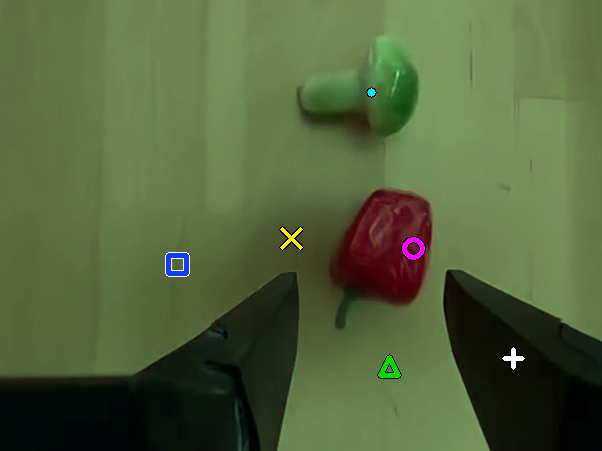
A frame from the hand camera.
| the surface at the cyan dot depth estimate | 11.5 centimetres |
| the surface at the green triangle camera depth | 13.5 centimetres |
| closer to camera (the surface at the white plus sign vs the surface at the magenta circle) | the surface at the white plus sign |
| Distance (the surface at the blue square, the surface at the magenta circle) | 7.5 centimetres |
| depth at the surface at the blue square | 13.4 centimetres |
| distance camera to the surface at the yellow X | 13.6 centimetres |
